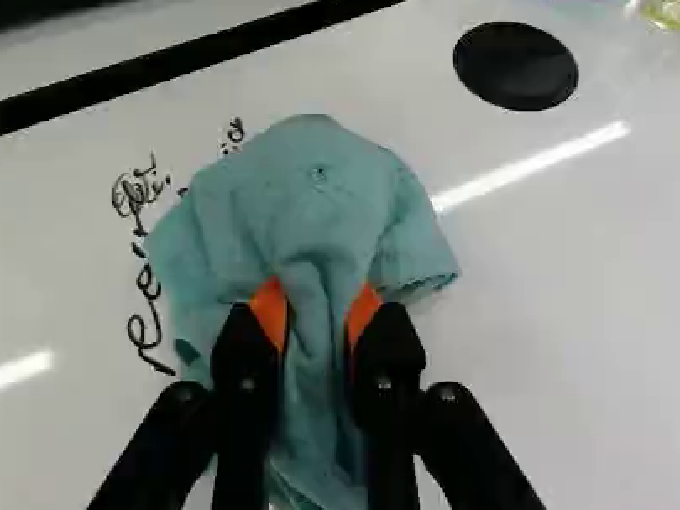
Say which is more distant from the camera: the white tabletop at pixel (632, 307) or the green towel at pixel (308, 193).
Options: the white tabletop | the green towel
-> the white tabletop
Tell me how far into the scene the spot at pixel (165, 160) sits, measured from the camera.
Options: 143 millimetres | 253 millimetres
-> 253 millimetres
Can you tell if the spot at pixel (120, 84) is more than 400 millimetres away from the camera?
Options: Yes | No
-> No
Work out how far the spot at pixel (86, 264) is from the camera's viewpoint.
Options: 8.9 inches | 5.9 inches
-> 8.9 inches
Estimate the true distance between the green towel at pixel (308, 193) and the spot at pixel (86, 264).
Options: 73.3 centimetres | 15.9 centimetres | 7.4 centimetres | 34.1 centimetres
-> 15.9 centimetres
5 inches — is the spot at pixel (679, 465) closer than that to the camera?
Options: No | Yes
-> No
